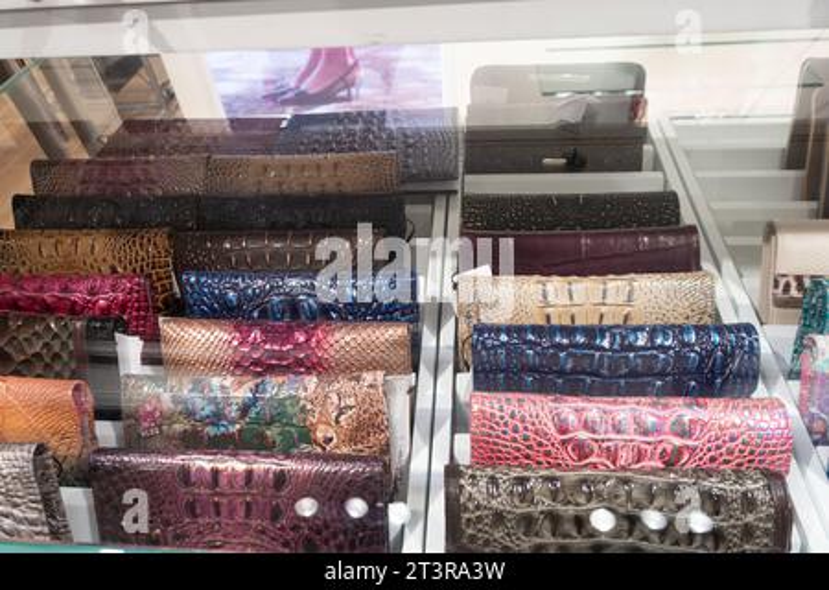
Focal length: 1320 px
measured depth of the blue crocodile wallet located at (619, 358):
85 centimetres.
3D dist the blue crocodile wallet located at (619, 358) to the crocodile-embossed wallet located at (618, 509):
12 centimetres.
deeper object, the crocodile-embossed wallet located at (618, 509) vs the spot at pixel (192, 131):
The spot at pixel (192, 131).
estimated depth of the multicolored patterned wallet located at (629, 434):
81 centimetres.
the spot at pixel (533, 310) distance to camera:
91 centimetres.
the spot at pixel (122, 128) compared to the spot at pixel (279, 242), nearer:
The spot at pixel (279, 242).
